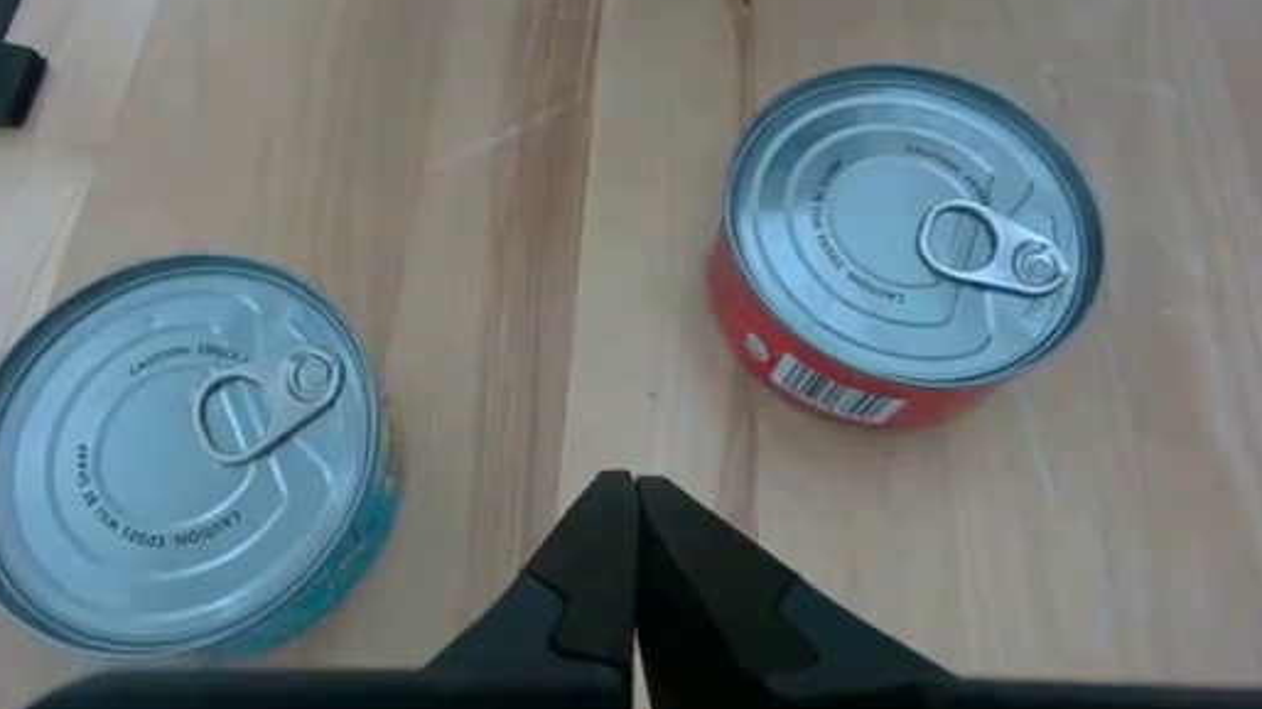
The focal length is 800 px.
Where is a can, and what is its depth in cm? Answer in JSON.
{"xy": [902, 275], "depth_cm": 17.8}
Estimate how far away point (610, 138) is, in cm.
22.8
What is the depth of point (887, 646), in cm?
6.3
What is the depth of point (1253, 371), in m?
0.201
